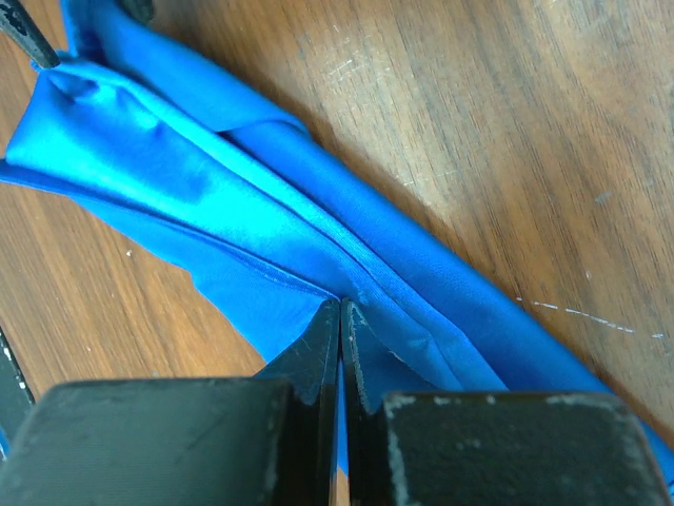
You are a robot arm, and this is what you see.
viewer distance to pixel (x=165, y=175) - 0.148 meters
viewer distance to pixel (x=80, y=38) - 0.138 meters
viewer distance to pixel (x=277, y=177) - 0.140 meters
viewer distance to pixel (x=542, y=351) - 0.125 meters
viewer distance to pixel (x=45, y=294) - 0.243 meters
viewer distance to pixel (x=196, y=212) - 0.151 meters
